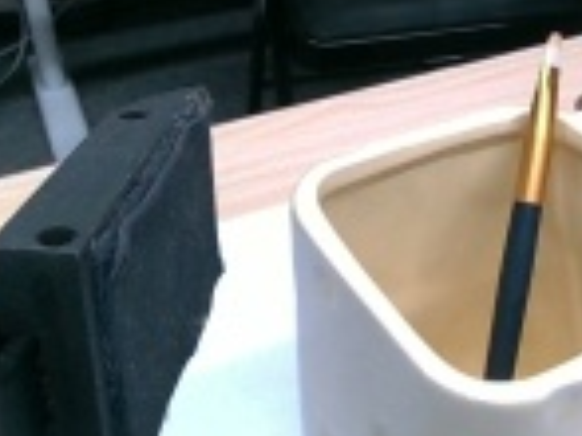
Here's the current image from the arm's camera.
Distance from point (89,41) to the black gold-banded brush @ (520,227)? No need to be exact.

Approx. 183cm.

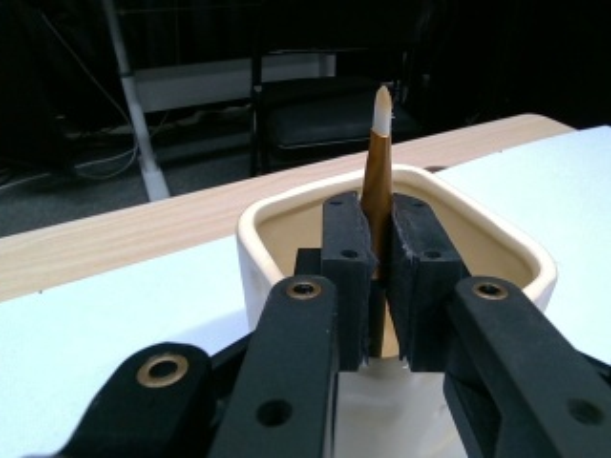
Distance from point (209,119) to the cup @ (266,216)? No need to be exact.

Approx. 207cm.

